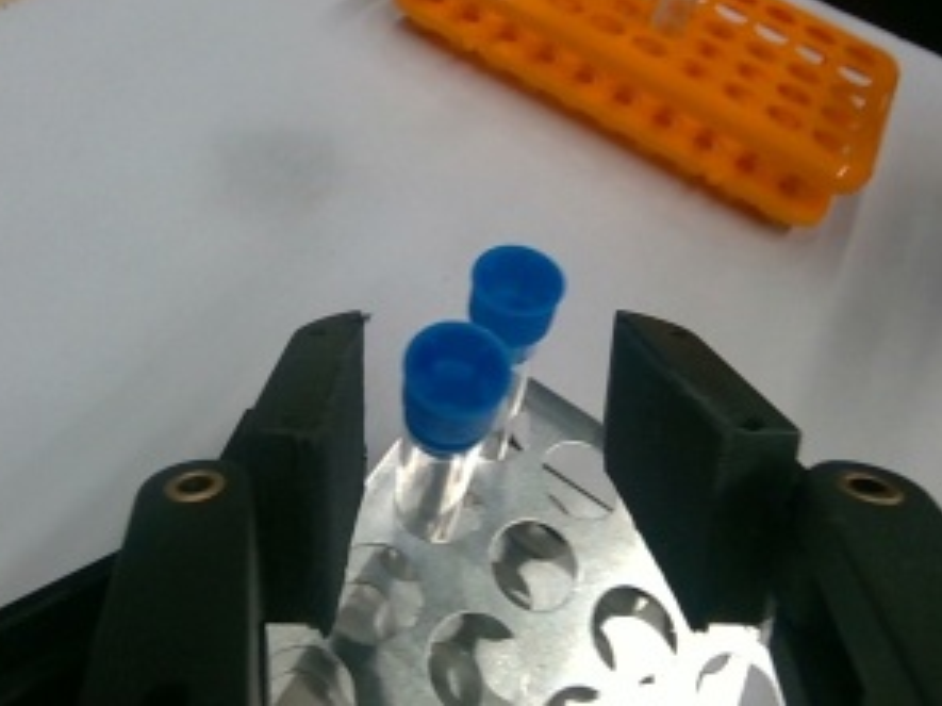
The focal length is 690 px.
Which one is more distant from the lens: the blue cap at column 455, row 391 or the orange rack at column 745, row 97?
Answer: the orange rack
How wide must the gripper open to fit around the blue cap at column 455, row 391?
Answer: about 15 mm
